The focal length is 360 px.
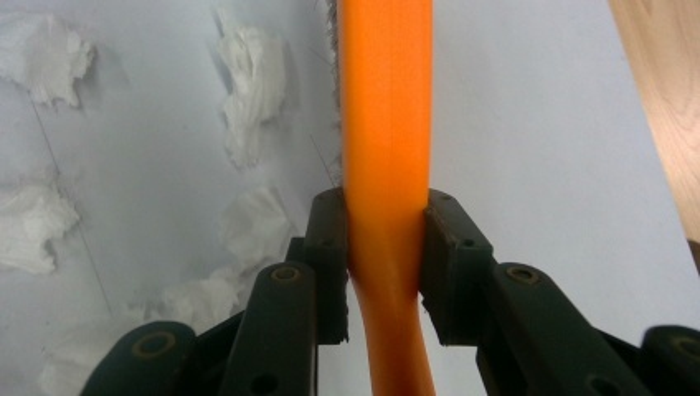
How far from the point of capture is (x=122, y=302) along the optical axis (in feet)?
0.516

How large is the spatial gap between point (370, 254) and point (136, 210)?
0.396 feet

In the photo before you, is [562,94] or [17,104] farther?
[562,94]

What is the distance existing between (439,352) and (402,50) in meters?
0.153

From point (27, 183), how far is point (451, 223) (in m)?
0.174

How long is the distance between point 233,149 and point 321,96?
4.9 cm

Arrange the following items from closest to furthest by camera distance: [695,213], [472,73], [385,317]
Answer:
[385,317] < [472,73] < [695,213]

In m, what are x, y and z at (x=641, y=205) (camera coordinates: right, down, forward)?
(0.169, 0.005, 0.206)

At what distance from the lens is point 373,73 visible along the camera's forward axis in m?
0.084

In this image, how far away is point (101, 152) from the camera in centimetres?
15.8

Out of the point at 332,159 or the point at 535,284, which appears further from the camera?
the point at 332,159

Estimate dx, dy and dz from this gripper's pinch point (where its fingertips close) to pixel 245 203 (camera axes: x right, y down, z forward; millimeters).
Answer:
(-57, -4, 54)

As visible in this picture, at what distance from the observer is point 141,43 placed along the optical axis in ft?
0.531

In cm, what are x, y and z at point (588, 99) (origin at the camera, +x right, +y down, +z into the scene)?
(13.5, -5.5, 20.1)

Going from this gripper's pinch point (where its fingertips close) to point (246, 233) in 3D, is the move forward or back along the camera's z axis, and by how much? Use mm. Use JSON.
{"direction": "forward", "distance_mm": 54}

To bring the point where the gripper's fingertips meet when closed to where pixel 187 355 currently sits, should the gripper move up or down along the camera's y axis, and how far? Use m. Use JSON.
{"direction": "down", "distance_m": 0.018}

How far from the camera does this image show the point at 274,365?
0.163ft

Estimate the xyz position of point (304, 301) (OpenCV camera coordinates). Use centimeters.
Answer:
(-0.8, 1.8, 6.4)

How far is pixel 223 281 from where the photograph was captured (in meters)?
0.165

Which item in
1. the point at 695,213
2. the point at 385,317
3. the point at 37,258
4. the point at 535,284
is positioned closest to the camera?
the point at 535,284

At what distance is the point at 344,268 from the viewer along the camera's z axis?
0.256ft

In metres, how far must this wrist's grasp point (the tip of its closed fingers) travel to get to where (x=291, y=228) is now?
0.069

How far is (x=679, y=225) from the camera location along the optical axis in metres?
0.211

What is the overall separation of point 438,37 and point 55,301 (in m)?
0.217

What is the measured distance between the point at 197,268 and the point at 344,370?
85 mm

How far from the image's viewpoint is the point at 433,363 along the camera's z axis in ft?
0.592

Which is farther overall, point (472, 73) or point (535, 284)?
point (472, 73)
